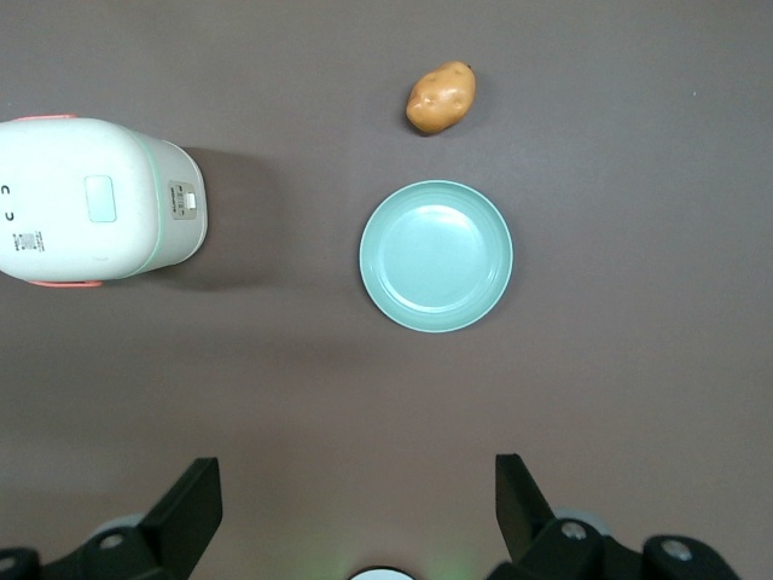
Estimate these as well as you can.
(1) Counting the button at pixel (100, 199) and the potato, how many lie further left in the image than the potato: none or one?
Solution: one
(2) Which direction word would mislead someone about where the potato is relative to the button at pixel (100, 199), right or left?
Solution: left
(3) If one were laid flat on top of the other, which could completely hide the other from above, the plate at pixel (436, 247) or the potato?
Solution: the plate
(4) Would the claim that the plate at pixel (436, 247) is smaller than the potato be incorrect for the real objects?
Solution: yes
